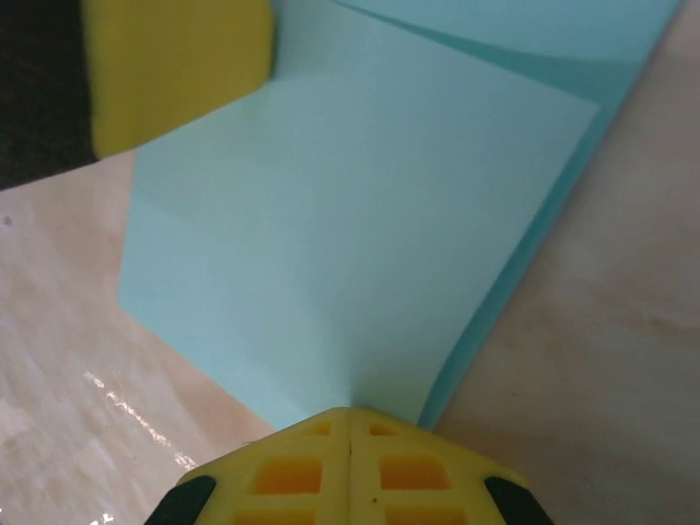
claw alignment to the paper at <324, 229> = Left: 0.6 centimeters / up: 4.2 centimeters
fingertips to the paper at <324, 229> along approach axis = 1.3 centimeters
